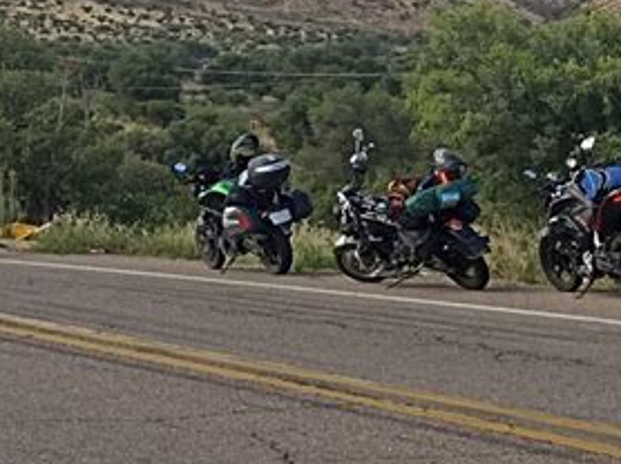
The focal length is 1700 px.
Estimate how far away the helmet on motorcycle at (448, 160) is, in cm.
1623.4
